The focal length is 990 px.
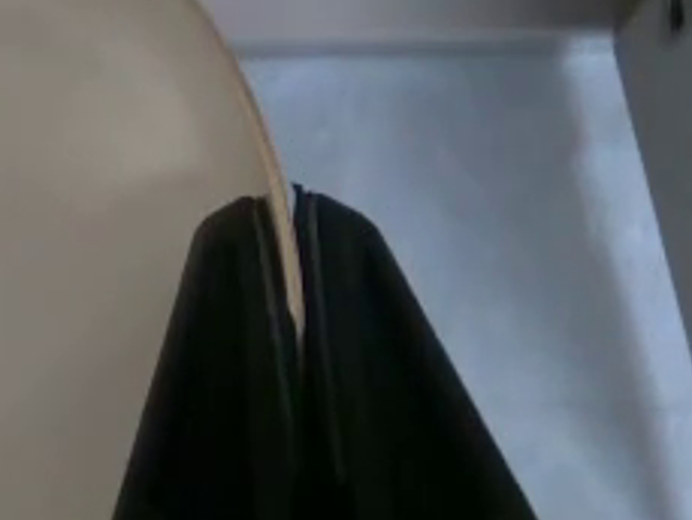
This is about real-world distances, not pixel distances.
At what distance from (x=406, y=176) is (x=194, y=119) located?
653 mm

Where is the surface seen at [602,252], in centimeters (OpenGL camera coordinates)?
(19.4, 0.6, -79.5)

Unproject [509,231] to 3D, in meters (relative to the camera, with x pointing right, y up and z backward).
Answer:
(0.125, 0.022, -0.796)

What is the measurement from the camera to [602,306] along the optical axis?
78.9cm

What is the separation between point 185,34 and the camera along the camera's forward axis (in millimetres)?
144

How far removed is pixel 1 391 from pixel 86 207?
1.30 inches

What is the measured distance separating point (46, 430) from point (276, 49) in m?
0.57

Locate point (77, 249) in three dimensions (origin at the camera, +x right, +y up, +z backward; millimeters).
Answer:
(-44, 2, -156)

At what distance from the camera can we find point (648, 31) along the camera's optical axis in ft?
1.92

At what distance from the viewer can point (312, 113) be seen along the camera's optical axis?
2.633 feet

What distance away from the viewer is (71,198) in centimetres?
15.7

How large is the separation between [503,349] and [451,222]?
10.6 cm

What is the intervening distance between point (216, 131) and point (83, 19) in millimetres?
30

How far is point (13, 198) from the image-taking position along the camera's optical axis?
6.24 inches

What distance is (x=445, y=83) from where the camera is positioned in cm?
80.2

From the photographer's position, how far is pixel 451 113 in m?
0.80

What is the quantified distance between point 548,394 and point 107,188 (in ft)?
2.17

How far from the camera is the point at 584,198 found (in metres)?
0.80
